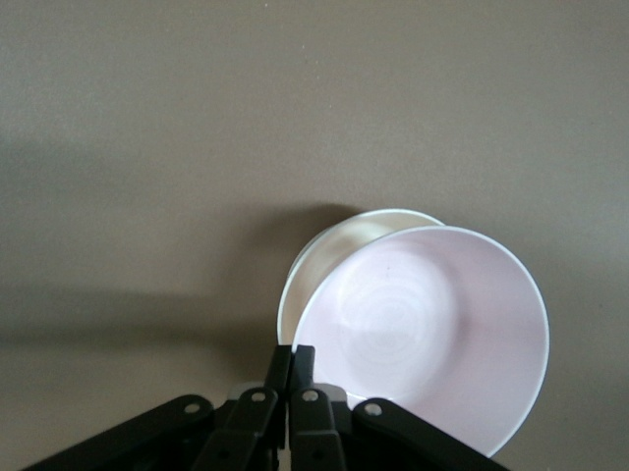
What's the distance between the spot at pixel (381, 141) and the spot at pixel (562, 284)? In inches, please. 6.9in
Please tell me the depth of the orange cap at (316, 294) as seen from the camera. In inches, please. orange cap not found
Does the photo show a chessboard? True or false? false
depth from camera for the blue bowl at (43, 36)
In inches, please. no blue bowl visible
